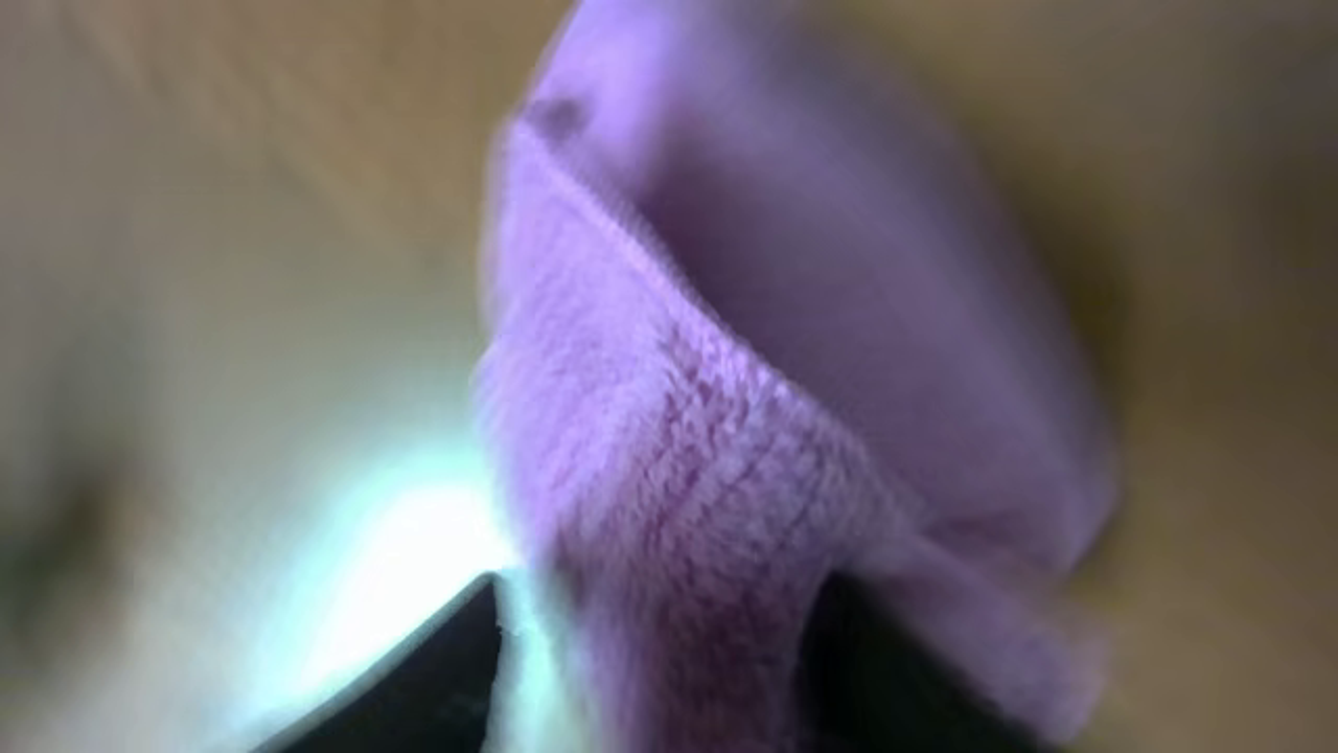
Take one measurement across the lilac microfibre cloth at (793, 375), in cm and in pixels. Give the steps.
Real size: about 22.0 cm
Opposite edges: (479, 375), (1086, 375)
Size in the image = 1086 - 479 = 607 px
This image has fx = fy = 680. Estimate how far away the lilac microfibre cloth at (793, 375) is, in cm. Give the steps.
Depth = focal length * real size / size in the image = 680 * 22.0 / 607 = 24.6 cm
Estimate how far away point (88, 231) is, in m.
0.30
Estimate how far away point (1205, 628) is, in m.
0.23
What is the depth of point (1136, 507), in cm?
22.9
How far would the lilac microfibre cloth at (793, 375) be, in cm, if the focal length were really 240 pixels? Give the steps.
Depth = focal length * real size / size in the image = 240 * 22.0 / 607 = 8.7 cm
